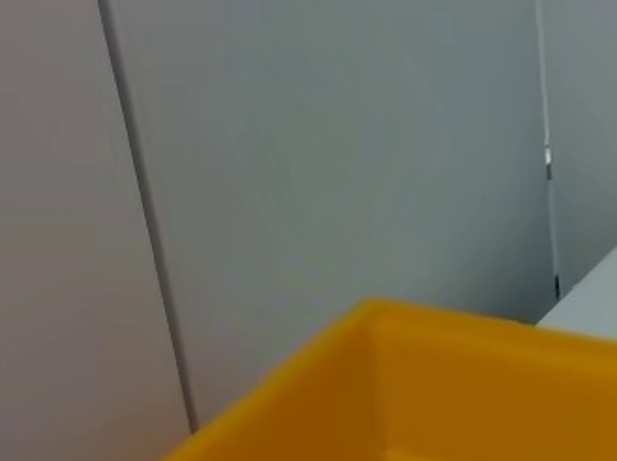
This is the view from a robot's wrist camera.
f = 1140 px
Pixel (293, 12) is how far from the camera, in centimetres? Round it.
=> Roughly 48 cm from the viewpoint.
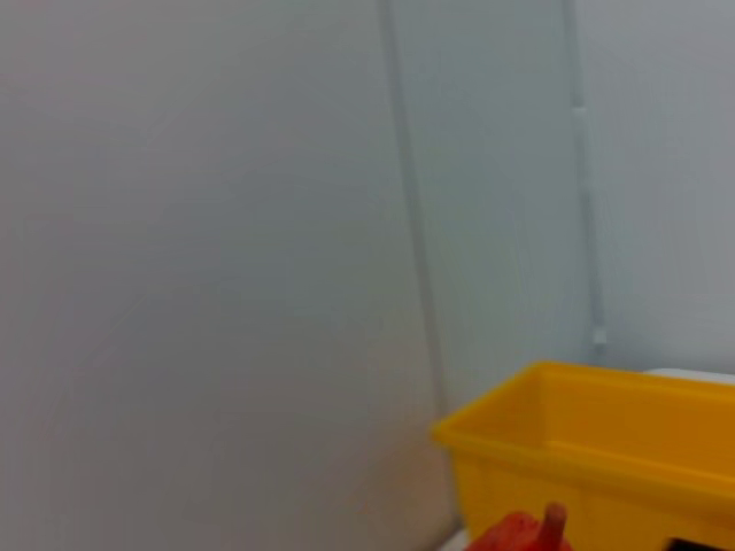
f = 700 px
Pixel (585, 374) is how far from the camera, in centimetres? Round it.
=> Roughly 50 cm from the viewpoint.
